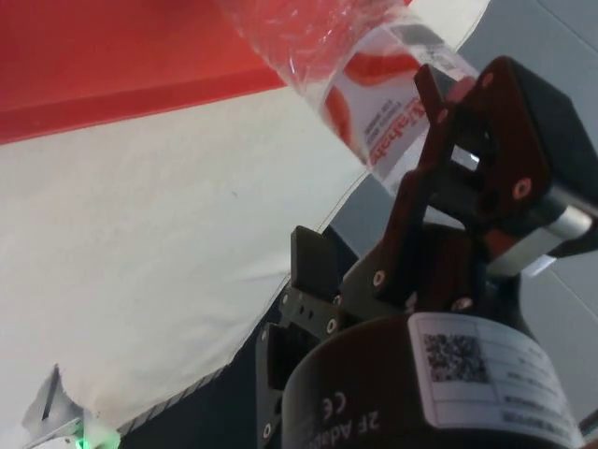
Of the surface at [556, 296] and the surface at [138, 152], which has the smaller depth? The surface at [138, 152]
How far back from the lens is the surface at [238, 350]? 1.137 m
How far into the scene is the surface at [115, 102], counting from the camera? 0.333 m
